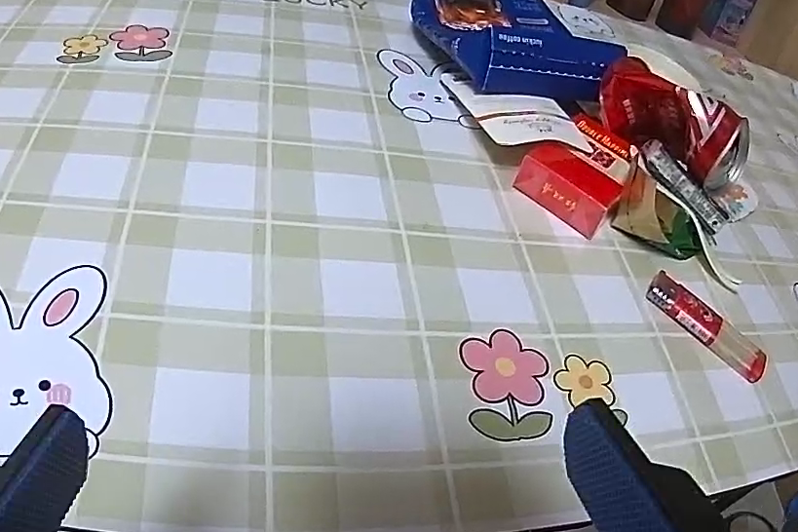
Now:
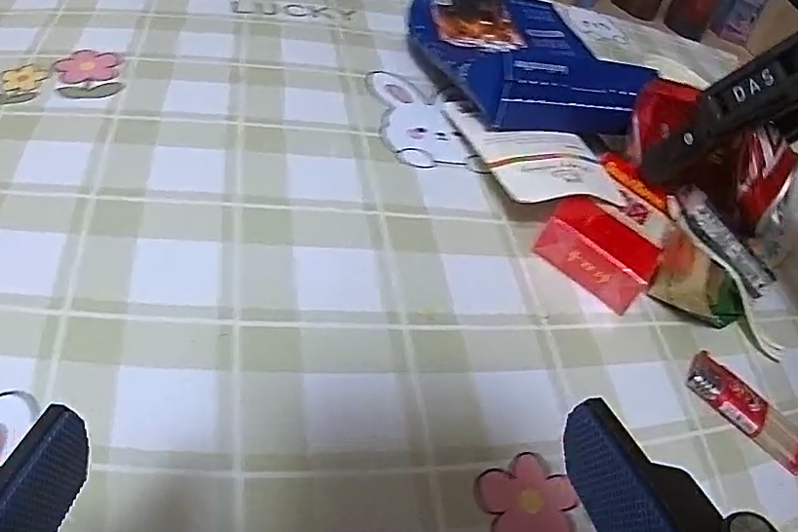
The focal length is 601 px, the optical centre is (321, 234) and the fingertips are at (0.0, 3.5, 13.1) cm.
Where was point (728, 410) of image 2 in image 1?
[683, 319]
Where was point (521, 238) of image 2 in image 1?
[503, 176]
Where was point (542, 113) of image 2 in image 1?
[522, 79]
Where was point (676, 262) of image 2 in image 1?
[632, 193]
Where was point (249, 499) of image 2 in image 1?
[275, 346]
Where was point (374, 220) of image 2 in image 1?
[380, 157]
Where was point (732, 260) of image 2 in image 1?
[687, 199]
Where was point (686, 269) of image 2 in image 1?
[639, 197]
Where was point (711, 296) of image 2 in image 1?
[666, 223]
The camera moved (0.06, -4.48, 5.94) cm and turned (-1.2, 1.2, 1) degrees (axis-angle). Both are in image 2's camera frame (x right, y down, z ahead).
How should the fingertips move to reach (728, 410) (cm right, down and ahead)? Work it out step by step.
Match in image 1: (683, 319)
Lens distortion: too large to triangulate
Estimated depth ≈ 22.1 cm
Right of the camera ≈ 18.7 cm
Down from the camera ≈ 8.1 cm
Offset = (right, down, depth) − fingertips = (18.7, 8.1, 22.1) − (0.0, 3.5, 13.1) = (18.7, 4.6, 9.0) cm
Between the fingers? no
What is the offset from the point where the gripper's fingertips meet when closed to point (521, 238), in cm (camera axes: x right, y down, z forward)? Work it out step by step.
Match in image 1: (503, 176)
Lens distortion: small
Without the rotation = (503, 176) rotated by (1.2, -1.2, -1) degrees = (489, 161)
Parallax in y = 161 − 238 = -77 px
Pixels from centre = 161 − 234 = -73 px
Depth = (focal length × move down − pixels from centre × move ahead) / parallax = (601 × (-4.48) − (-73) × 5.94) / (-77) = (-2692.48 − (-433.62)) / (-77) = -2258.86 / (-77) = 29.3 cm
Right of the camera ≈ 10.2 cm
Down from the camera ≈ 0.2 cm
Offset = (right, down, depth) − fingertips = (10.2, 0.2, 29.3) − (0.0, 3.5, 13.1) = (10.2, -3.3, 16.2) cm
Between the fingers? no
